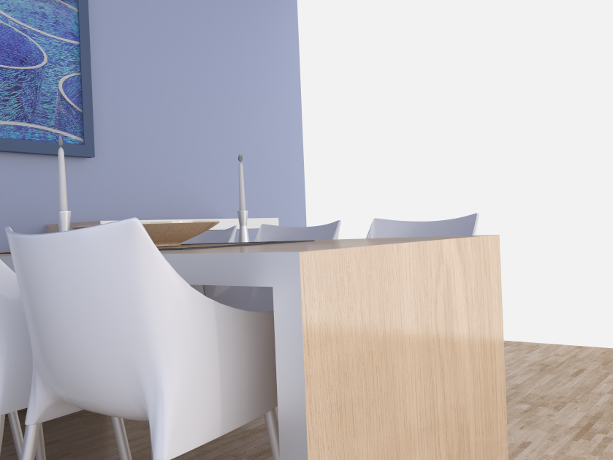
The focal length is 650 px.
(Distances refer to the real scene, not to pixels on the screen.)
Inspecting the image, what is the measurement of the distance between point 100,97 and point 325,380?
283 centimetres

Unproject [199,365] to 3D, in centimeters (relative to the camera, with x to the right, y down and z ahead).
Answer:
(-20, 25, 121)

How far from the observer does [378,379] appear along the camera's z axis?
4.63 ft

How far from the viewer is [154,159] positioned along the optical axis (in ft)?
12.8

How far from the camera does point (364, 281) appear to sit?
1379 mm

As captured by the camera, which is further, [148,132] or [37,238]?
[148,132]

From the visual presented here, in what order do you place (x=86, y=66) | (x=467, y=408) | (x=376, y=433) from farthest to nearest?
(x=86, y=66) → (x=467, y=408) → (x=376, y=433)

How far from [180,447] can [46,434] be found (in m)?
1.64

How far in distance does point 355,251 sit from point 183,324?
0.39 metres

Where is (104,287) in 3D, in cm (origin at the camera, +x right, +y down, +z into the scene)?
(-36, 10, 115)

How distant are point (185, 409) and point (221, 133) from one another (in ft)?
10.9

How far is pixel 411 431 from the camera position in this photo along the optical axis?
152 cm

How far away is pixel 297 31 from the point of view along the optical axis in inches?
199

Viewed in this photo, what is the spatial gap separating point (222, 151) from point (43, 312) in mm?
3189

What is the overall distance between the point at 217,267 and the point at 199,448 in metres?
1.20

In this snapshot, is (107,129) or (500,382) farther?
(107,129)

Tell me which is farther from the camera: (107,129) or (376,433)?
(107,129)

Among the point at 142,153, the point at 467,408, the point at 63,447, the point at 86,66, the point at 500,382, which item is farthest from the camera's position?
the point at 142,153

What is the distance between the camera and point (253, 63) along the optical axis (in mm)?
4628

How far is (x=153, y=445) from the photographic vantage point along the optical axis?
115cm

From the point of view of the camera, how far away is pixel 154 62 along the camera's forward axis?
12.9 feet

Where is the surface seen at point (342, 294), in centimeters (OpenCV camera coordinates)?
(7, 13, 131)

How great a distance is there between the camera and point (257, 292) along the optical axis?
2.85 m
